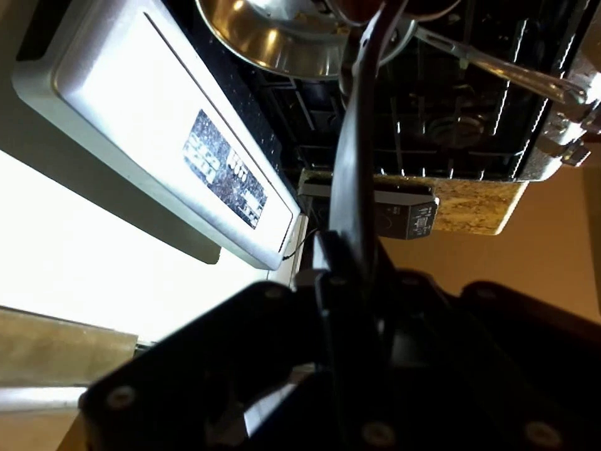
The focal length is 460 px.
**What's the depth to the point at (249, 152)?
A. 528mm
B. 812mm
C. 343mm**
B. 812mm

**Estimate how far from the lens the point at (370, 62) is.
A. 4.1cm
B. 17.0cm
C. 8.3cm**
B. 17.0cm

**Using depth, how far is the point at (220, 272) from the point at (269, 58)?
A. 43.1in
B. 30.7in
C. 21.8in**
C. 21.8in

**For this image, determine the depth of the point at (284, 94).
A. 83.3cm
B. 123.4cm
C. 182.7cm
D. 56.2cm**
A. 83.3cm

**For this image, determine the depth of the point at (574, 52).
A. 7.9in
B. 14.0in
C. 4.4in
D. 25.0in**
D. 25.0in

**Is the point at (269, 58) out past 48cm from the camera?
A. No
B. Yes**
B. Yes

